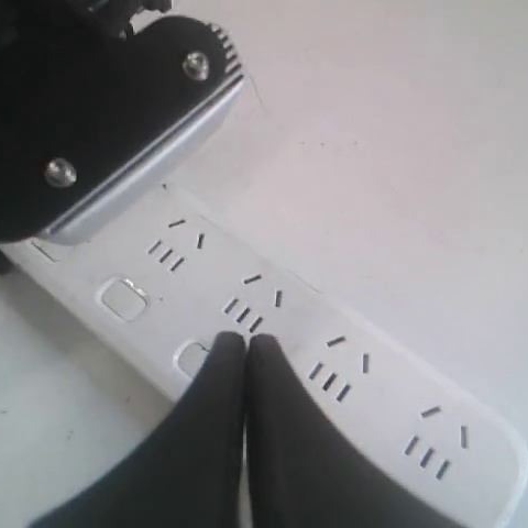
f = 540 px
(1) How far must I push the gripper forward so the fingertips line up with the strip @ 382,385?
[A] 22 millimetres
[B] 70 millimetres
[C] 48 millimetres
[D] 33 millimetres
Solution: B
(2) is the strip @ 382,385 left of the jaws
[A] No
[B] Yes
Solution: A
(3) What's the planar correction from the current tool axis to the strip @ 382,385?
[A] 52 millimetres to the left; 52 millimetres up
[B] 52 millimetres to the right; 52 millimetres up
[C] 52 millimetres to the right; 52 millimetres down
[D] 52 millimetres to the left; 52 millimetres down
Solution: C
